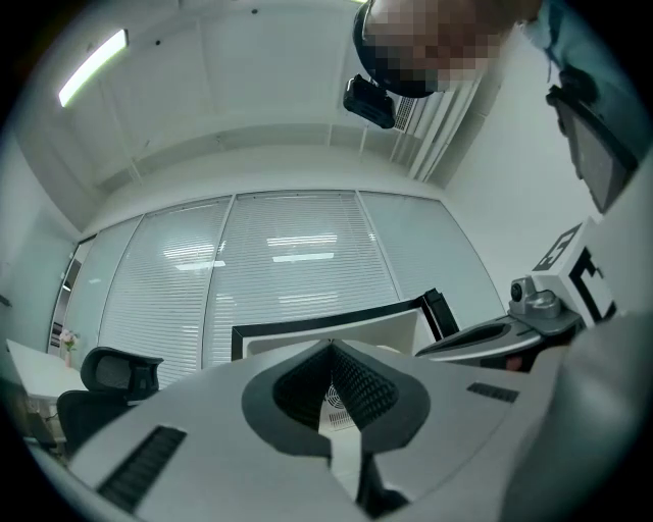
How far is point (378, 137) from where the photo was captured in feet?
5.799

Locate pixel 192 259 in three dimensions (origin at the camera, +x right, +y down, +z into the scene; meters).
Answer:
(-0.928, -0.021, 0.848)

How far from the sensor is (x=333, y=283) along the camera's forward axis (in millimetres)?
876

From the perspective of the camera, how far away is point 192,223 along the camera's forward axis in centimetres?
101.0

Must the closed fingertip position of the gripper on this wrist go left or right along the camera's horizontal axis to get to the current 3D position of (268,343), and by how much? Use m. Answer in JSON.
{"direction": "left", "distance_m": 0.123}

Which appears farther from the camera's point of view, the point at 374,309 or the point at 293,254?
the point at 293,254

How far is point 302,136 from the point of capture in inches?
67.66

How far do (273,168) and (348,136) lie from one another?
3.798 ft

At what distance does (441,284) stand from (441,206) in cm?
108.0

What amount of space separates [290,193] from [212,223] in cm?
69.4

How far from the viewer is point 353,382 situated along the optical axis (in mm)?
76

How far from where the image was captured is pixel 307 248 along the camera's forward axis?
38.82 inches

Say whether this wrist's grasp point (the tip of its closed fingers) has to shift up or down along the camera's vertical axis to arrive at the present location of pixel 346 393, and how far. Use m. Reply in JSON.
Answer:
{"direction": "down", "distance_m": 0.030}

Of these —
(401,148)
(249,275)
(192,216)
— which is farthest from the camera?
(401,148)

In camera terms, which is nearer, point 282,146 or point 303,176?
point 303,176

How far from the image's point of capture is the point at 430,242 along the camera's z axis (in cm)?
114.4

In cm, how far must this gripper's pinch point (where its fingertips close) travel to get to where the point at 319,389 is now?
4.3

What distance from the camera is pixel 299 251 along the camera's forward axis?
0.969 meters

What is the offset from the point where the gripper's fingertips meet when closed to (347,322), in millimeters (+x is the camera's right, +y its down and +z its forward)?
(30, 70, 191)

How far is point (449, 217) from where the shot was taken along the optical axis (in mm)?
1387

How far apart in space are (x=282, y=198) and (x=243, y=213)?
345 mm

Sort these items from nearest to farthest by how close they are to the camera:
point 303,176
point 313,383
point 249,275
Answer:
point 313,383, point 249,275, point 303,176

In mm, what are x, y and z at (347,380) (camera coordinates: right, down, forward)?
(11, 73, 81)

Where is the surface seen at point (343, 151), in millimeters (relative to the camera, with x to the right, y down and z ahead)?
(195, -1519, 1832)

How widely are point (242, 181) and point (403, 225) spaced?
5.144ft

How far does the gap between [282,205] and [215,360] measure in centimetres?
113.6

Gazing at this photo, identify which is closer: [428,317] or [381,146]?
[428,317]
